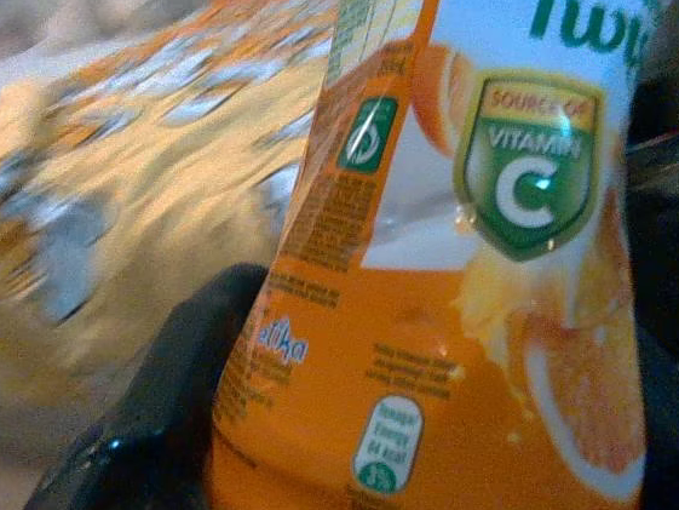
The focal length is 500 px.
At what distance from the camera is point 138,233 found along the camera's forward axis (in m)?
0.55

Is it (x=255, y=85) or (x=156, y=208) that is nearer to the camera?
(x=156, y=208)

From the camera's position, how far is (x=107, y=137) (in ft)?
2.29

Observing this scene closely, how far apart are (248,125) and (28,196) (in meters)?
0.28

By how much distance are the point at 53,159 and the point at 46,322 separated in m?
0.23

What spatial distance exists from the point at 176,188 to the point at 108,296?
0.489 ft

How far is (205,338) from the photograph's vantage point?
0.232 ft

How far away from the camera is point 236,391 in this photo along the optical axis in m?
0.06

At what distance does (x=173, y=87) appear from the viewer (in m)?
0.82

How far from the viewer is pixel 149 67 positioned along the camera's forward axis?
1002 mm

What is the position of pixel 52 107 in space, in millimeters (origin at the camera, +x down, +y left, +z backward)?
(-246, 477, -823)

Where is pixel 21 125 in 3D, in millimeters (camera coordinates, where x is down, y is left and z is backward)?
(-187, 460, -717)

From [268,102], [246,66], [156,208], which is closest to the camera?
[156,208]

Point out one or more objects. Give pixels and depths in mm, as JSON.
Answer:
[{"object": "orange juice bottle", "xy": [469, 265], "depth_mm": 66}]

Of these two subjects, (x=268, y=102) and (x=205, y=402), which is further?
(x=268, y=102)

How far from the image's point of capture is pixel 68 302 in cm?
58.9

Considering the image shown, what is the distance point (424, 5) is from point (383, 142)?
0.02m

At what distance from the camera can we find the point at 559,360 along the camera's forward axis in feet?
0.22
